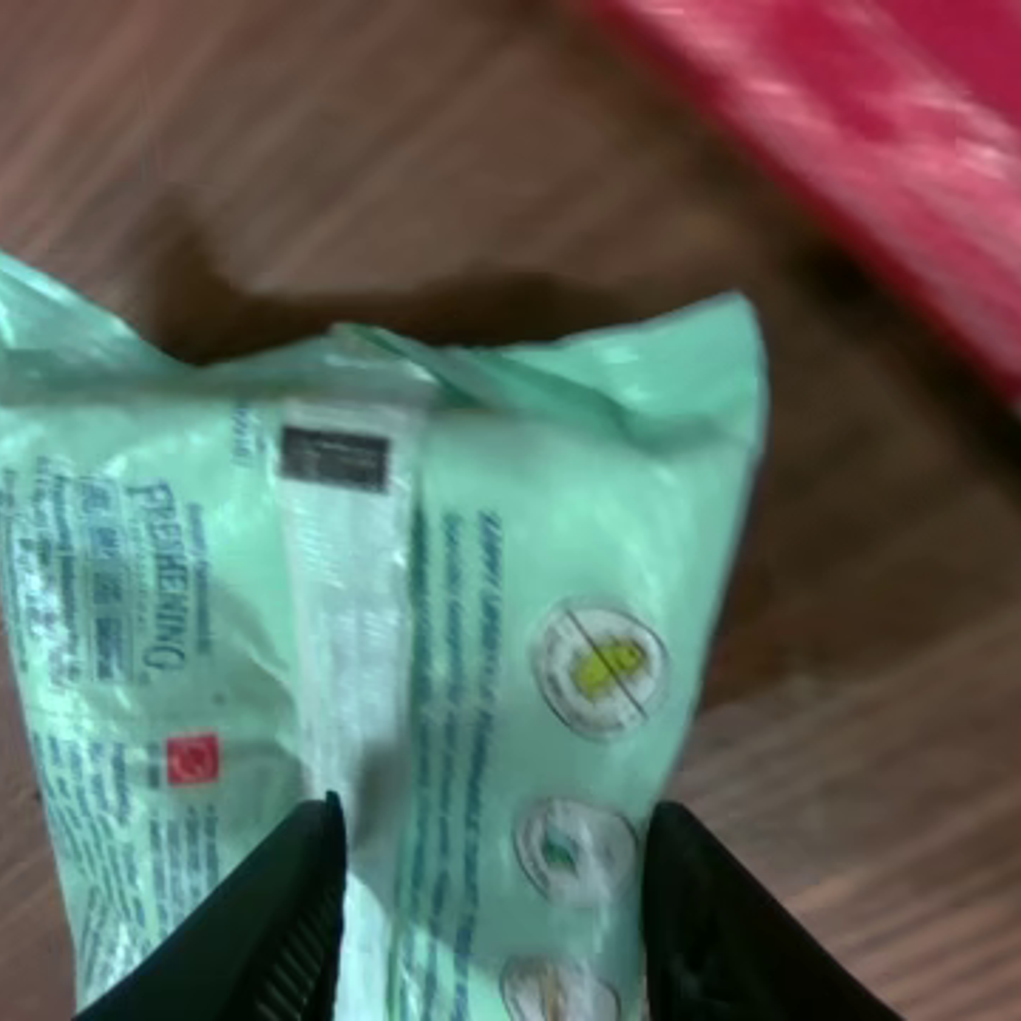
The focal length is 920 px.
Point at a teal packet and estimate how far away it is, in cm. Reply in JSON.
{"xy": [367, 543], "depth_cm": 8.7}
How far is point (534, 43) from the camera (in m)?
0.093
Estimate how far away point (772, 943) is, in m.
0.064
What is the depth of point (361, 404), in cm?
8.8
